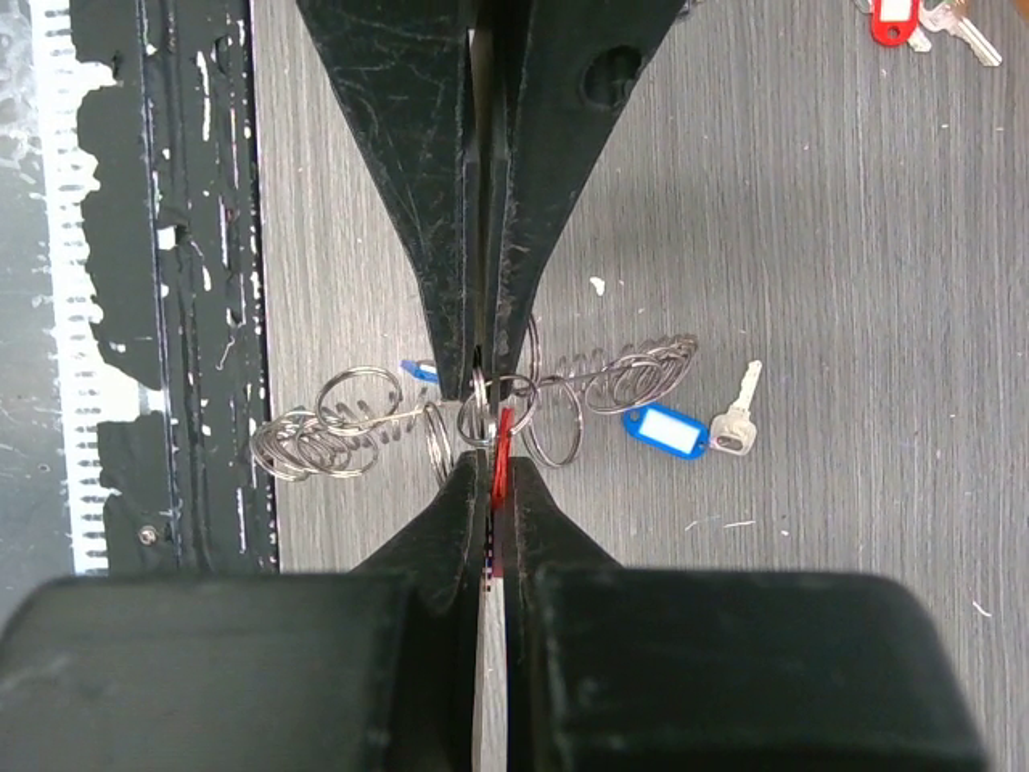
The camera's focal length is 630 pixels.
The vertical direction in the picture that takes the blue-tagged key at 672,433 to the red-tagged key at 902,28 is up.
For the bare key at 959,28 to get to the blue-tagged key at 672,433, it must be dragged across the image to the left.
To be horizontally centred in the photo, the red-tagged key at 902,28 would need to move left.
In the camera's frame, moving the bare key at 959,28 to where the red tag at 502,475 is takes 235 millimetres left, 204 millimetres down and 203 millimetres back.
the depth move for the red tag at 502,475 to reach the red-tagged key at 902,28, relative to the camera, is farther
